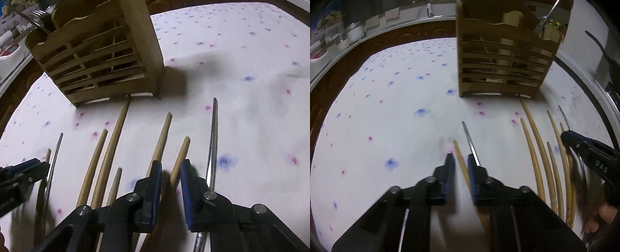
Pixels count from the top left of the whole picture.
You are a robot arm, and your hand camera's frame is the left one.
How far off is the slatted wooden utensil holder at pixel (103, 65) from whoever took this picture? 16.5 cm
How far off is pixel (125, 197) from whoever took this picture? 7.5 cm
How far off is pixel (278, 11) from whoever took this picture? 24.6 cm
